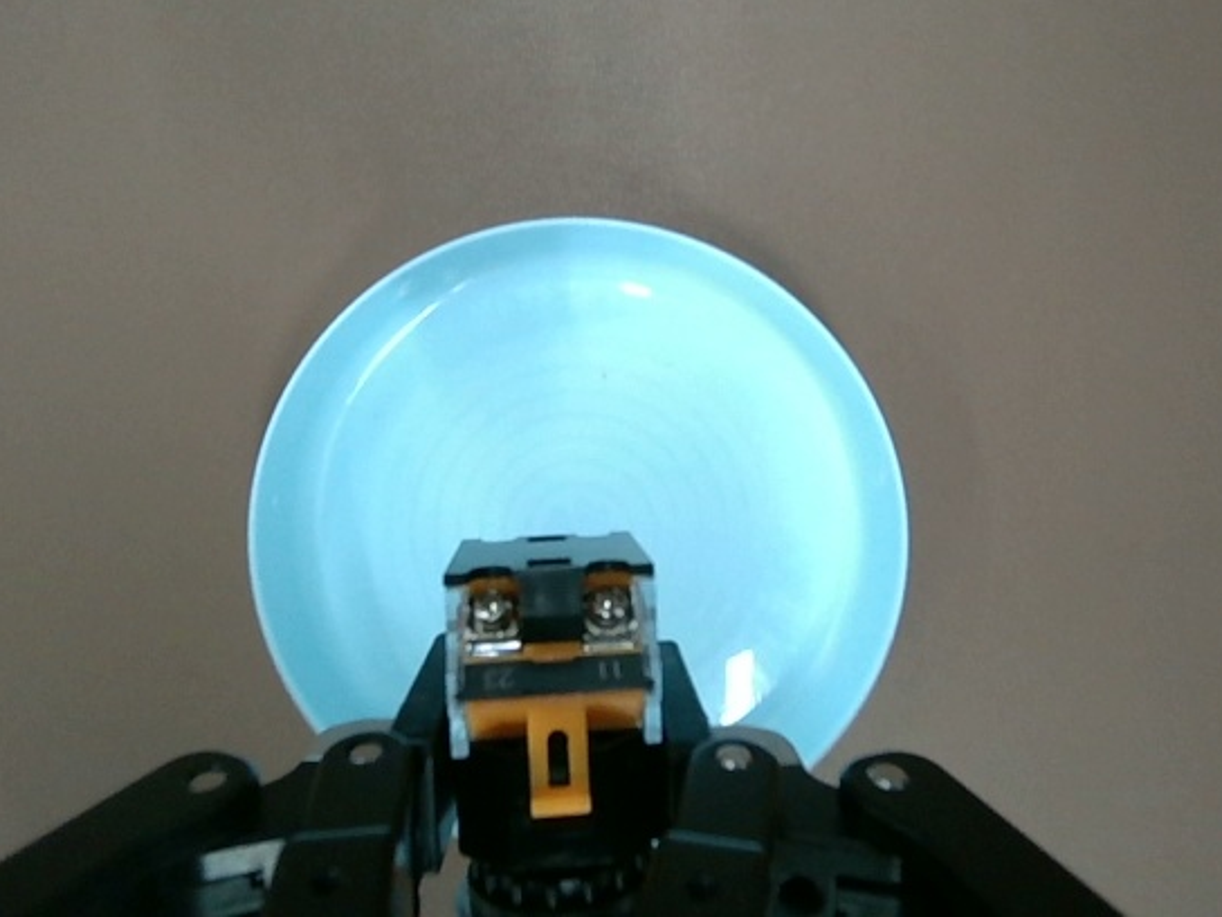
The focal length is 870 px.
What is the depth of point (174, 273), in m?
0.256
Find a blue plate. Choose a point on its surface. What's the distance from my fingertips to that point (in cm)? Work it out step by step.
Where the fingertips would meet: pixel (558, 716), depth: about 16.4 cm
Blue plate: pixel (549, 376), depth: about 25.5 cm
Forward = object depth - fingertip depth = 25.5 - 16.4 = 9.1 cm
Right of the fingertips: about -0.8 cm
Down from the fingertips: about -6.5 cm
Total distance = sqrt(forward^2 + right^2 + down^2) = sqrt(9.1^2 + (-0.8)^2 + (-6.5)^2) = 11.2 cm
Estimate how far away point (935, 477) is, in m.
0.265
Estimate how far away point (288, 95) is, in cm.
25.1
